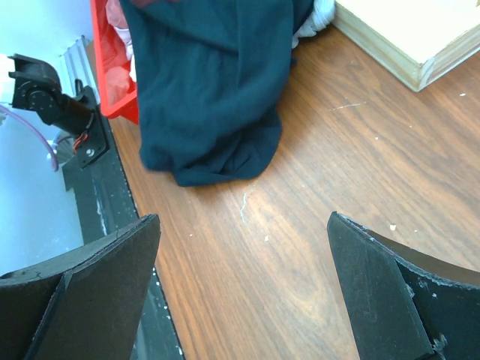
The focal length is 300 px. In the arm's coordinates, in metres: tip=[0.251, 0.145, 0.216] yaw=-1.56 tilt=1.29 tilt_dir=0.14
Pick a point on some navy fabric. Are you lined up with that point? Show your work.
Navy fabric: at (212, 58)
Going straight down, the gripper lands at: (322, 265)
Offset right in the picture ≈ -0.090 m
Offset up in the picture ≈ 0.241 m
Picture right, in the arm's axes = (cos(yaw), sin(yaw)) = (cos(-1.56), sin(-1.56)) = (0.011, -1.000)
Picture up, in the arm's axes = (-sin(yaw), cos(yaw)) = (1.000, 0.011)
Move = offset right · picture right + offset up · picture up = -0.090 · (0.011, -1.000) + 0.241 · (1.000, 0.011) = (0.240, 0.093) m
Goal = tip + move = (0.251, 0.145) + (0.240, 0.093) = (0.491, 0.238) m
Distance to move = √(0.240² + 0.093²) = 0.257 m
Lined up (within 0.02 m)? 0.257 ≥ 0.02, so no
